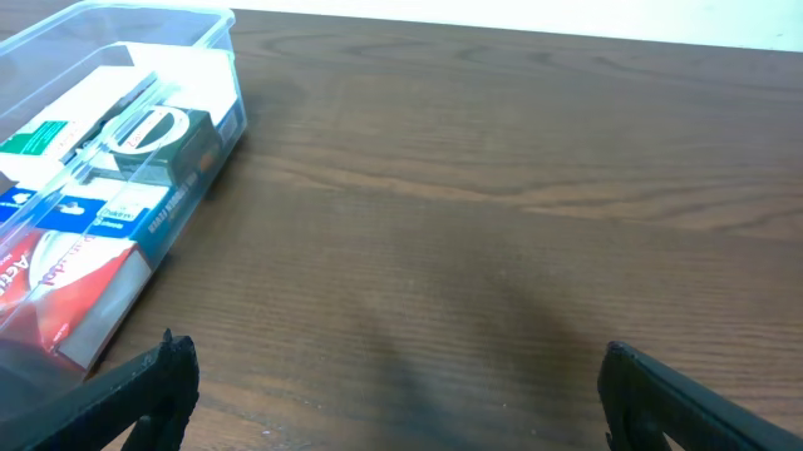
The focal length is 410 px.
Question: Left or right of the gripper: the container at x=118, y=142? Reply in plain English.
Answer: To line up with the container, the gripper must shift left.

Question: Estimate how much forward motion is left before the fingertips draw level with the container. (Unit: inches) Round it. Reply in plain English.
Answer: Looking down the gripper's axis, the fingertips are behind the container by 8 inches.

